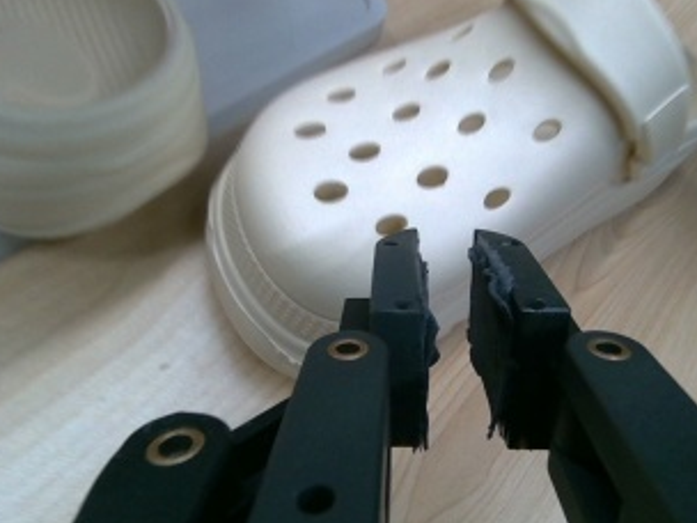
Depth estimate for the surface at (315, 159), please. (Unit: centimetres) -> 16.2 cm.
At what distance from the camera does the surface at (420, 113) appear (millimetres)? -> 173 mm.
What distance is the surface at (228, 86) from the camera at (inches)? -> 8.7 in.
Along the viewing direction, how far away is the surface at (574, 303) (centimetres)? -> 21.5 cm.
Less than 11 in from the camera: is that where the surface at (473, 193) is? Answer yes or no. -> Yes.
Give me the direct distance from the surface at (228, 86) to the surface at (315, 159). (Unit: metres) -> 0.085 m.
